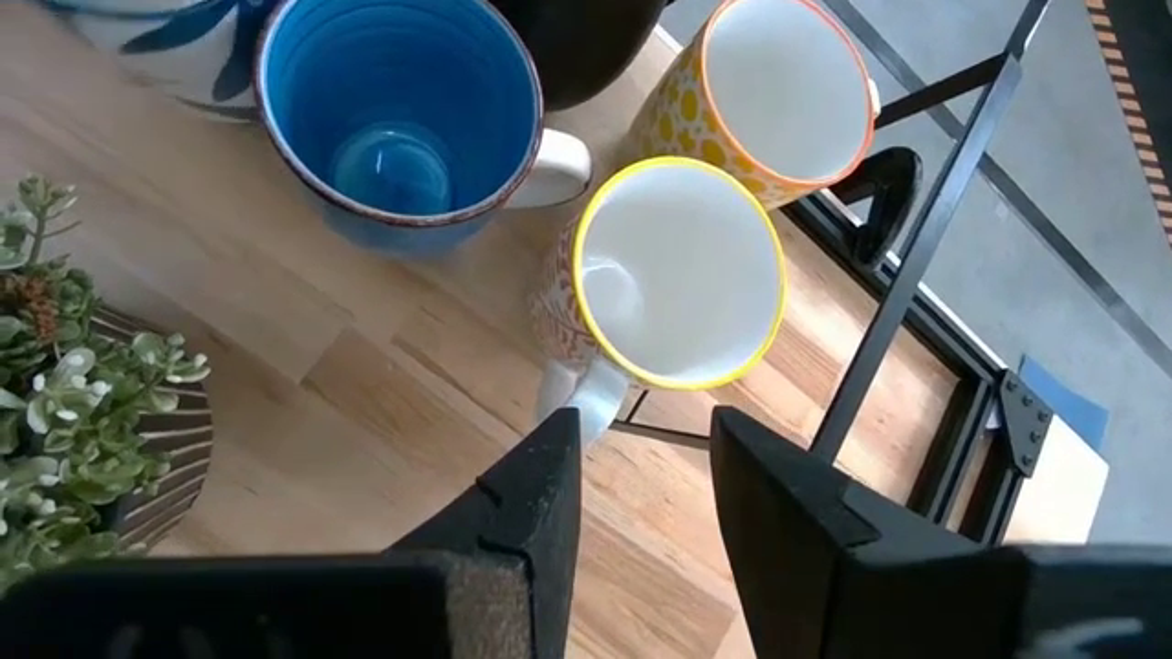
the yellow-rimmed white mug at [652, 227] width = 102 mm.
Euclidean the striped pot at [140, 515]–the yellow-rimmed white mug at [652, 227] = 194 mm.
distance between the blue mug at [400, 90] and the orange-rimmed cream mug at [762, 103] = 156 mm.
deeper of the yellow-rimmed white mug at [652, 227] and the striped pot at [140, 515] = The yellow-rimmed white mug.
